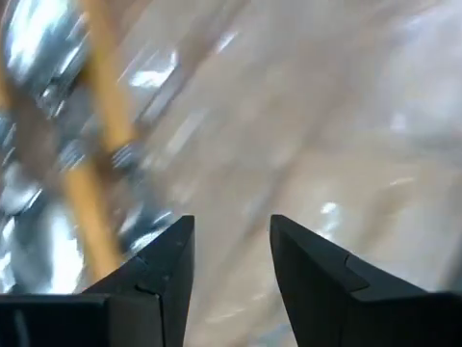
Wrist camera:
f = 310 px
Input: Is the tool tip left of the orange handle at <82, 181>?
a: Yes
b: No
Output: b
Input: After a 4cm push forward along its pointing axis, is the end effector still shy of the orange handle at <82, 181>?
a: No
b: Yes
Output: b
